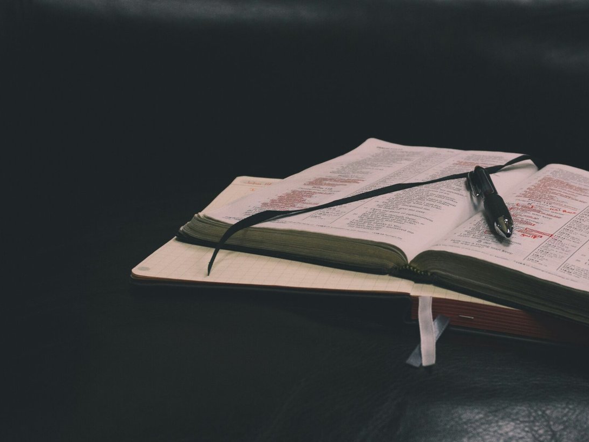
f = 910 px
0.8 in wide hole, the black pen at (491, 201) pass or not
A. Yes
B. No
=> A.
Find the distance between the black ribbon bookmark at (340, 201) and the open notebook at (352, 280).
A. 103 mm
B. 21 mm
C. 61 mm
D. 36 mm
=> C.
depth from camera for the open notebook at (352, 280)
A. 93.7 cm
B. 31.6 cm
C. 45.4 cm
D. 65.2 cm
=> C.
